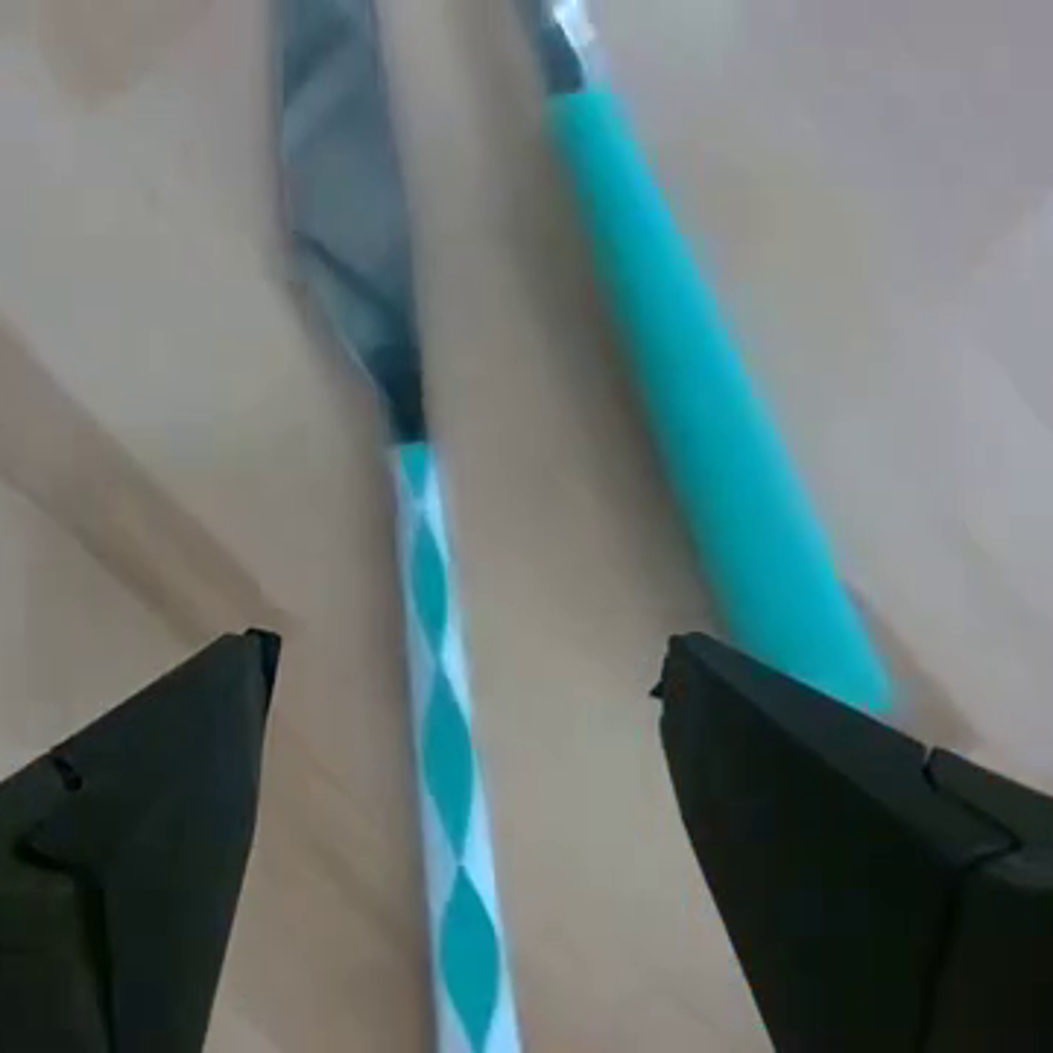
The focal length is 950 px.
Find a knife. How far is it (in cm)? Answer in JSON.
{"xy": [767, 565], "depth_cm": 15.9}
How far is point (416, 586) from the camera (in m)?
0.165
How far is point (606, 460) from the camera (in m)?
0.164
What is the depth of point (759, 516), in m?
0.158
